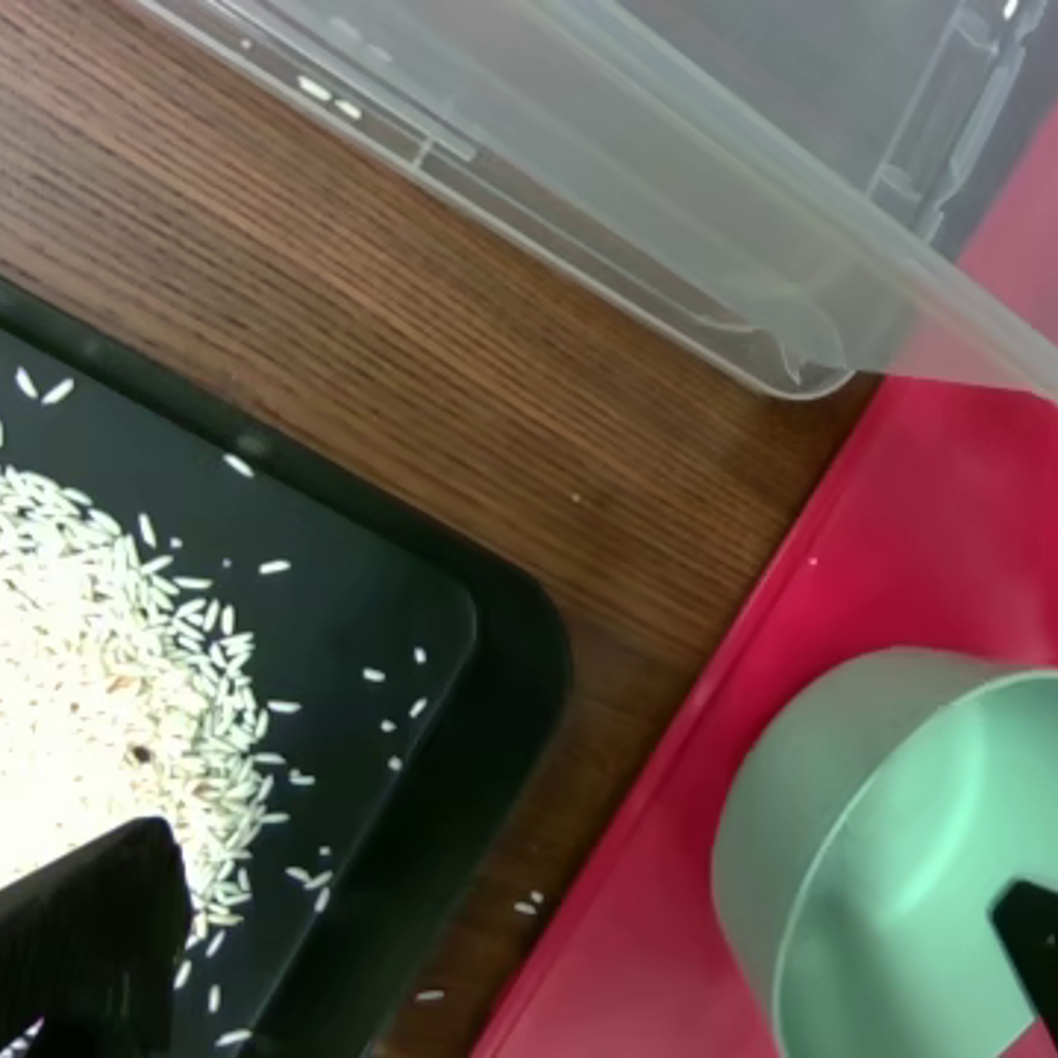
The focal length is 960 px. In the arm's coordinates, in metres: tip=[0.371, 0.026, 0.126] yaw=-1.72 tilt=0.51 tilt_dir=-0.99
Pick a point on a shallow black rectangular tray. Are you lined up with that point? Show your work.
Shallow black rectangular tray: pixel (392, 589)
Where the gripper would land: (424, 607)
Gap right in the image ≈ -0.008 m
Gap up in the image ≈ 0.005 m
Image right, in the arm's axes = (cos(yaw), sin(yaw)) = (cos(-1.72), sin(-1.72)) = (-0.149, -0.989)
Image up, in the arm's axes = (-sin(yaw), cos(yaw)) = (0.989, -0.149)
Move = gap right × image right + gap up × image up = -0.008 × (-0.149, -0.989) + 0.005 × (0.989, -0.149) = (0.006, 0.007) m
New position = tip + move = (0.371, 0.026) + (0.006, 0.007) = (0.377, 0.033) m
Length of the move = √(0.006² + 0.007²) = 0.009 m
Lined up (within 0.02 m)? 0.009 < 0.02, so yes
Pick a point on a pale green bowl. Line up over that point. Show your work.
Pale green bowl: pixel (938, 774)
Where the gripper would land: (424, 607)
Gap right in the image ≈ 0.142 m
Gap up in the image ≈ -0.057 m
Image right, in the arm's axes = (cos(yaw), sin(yaw)) = (cos(-1.72), sin(-1.72)) = (-0.149, -0.989)
Image up, in the arm's axes = (-sin(yaw), cos(yaw)) = (0.989, -0.149)
Move = gap right × image right + gap up × image up = 0.142 × (-0.149, -0.989) + (-0.057) × (0.989, -0.149) = (-0.078, -0.132) m
New position = tip + move = (0.371, 0.026) + (-0.078, -0.132) = (0.293, -0.106) m
Length of the move = √((-0.078)² + (-0.132)²) = 0.153 m
Lined up before moving (within 0.02 m)? 0.153 ≥ 0.02, so no
